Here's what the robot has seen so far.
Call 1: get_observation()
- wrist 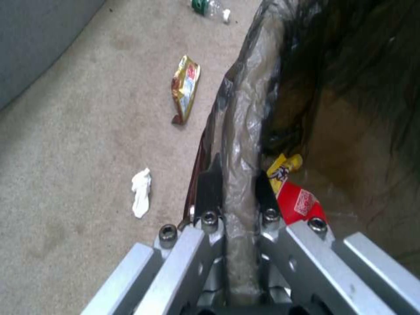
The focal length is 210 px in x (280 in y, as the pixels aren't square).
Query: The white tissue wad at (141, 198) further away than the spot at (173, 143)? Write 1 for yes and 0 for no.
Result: 0
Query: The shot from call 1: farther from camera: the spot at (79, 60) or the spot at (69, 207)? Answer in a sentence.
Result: The spot at (79, 60) sits farther back.
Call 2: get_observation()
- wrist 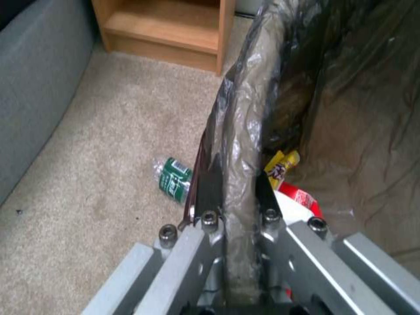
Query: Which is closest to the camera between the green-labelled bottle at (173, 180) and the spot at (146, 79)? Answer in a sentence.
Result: The green-labelled bottle at (173, 180) is closest.
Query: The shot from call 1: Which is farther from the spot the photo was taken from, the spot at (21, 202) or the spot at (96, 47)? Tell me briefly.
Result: The spot at (96, 47), I'd say.
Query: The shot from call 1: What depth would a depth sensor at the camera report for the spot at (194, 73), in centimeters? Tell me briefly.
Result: 64.8 centimeters from the camera.
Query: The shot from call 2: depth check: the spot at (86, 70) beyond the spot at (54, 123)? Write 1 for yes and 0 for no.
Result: 1
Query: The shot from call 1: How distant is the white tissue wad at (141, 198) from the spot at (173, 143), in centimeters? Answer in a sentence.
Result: It's about 13.9 centimeters.
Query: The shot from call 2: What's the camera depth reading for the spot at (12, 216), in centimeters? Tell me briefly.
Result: Maybe 42.5 centimeters.
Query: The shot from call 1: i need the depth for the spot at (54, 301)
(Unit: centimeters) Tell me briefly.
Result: 36.7 centimeters from the camera.
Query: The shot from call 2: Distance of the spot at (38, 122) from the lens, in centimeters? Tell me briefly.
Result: 48.9 centimeters.
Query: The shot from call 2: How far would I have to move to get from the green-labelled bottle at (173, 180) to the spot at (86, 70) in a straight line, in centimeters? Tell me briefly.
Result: Around 43.4 centimeters.
